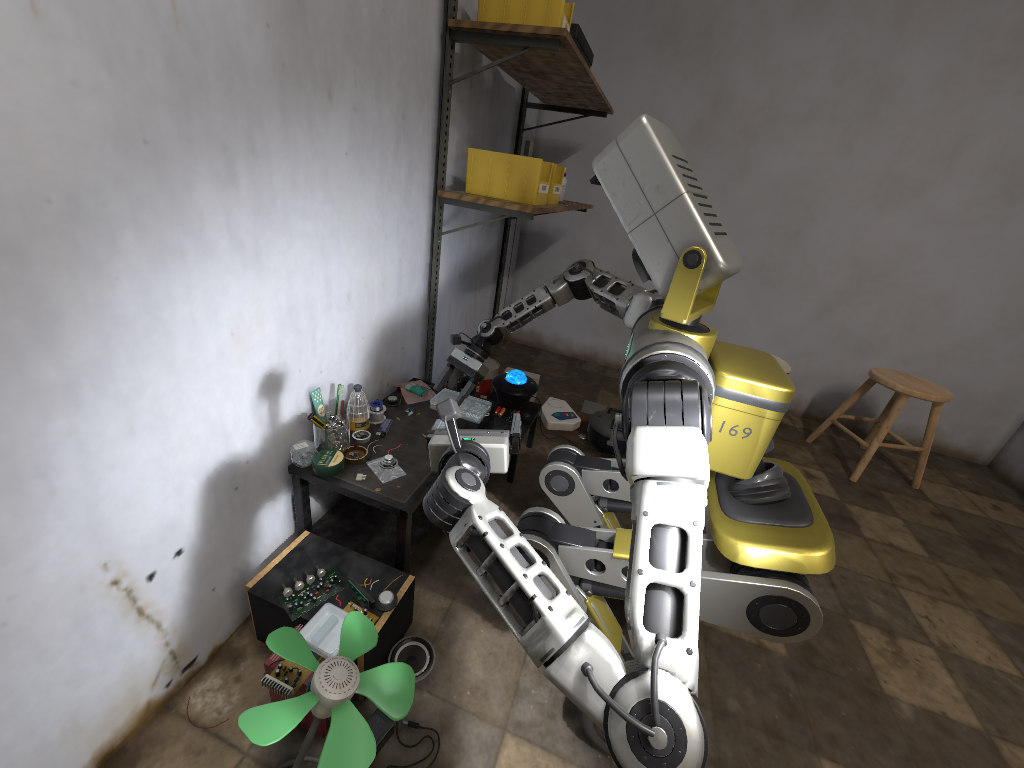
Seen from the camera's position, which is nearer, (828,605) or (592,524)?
(592,524)

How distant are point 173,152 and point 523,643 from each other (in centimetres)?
75.7

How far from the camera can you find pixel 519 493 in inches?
58.04

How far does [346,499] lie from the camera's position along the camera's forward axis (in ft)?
3.910

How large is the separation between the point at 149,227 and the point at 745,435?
0.881 metres

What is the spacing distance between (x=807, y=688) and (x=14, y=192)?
164.5 centimetres

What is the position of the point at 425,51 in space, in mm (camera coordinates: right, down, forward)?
(-217, -833, 1045)

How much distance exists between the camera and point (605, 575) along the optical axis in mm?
725

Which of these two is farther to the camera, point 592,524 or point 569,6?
point 569,6

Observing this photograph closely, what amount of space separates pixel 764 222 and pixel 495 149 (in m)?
1.394

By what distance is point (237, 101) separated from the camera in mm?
635

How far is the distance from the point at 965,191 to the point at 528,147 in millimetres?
1980

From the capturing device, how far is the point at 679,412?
456mm

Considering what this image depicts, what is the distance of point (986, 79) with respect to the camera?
1692 mm

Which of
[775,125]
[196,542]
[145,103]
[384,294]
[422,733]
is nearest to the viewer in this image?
[145,103]

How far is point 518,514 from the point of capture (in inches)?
54.40

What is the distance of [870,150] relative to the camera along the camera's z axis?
6.179ft

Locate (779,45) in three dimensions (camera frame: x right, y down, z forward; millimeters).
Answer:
(1185, -1499, 1848)

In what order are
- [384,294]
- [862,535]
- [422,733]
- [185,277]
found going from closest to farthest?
[185,277] < [422,733] < [384,294] < [862,535]

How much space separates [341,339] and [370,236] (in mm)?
264

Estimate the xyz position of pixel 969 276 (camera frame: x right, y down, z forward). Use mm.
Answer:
(2127, -500, 1940)

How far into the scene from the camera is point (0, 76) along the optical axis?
0.402 metres

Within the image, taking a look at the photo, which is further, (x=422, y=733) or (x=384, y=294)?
(x=384, y=294)
